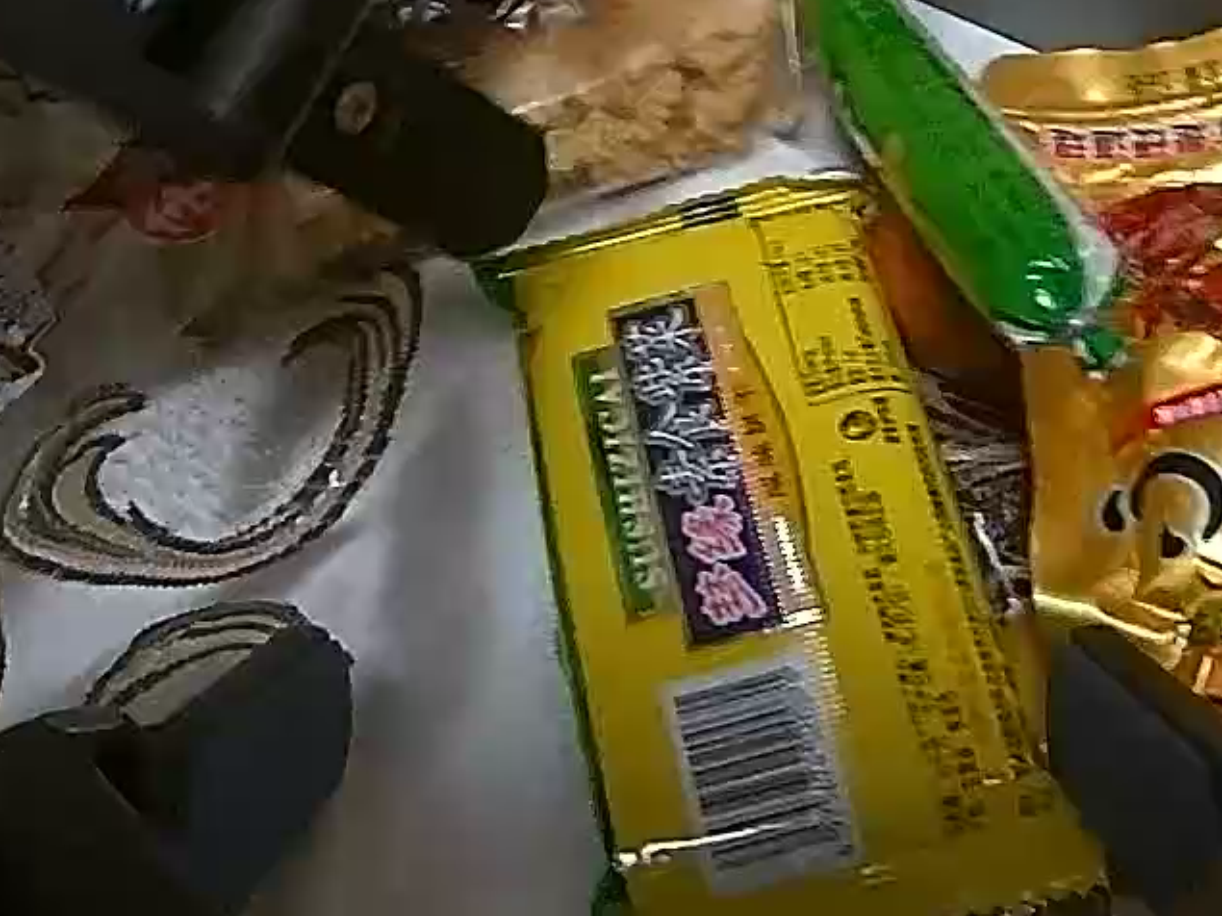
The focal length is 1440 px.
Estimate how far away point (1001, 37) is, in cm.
24.6
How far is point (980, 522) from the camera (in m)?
0.177
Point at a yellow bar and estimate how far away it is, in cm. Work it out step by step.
Location: (780, 524)
Edge pixels: (561, 637), (961, 523)
Apparent size = √((961 − 561)² + (637 − 523)²) = 416 px
True size ≈ 5.1 cm
Depth = focal length × true size ÷ apparent size = 1440 × 5.1 ÷ 416 = 17.7 cm
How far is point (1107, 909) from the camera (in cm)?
14.6
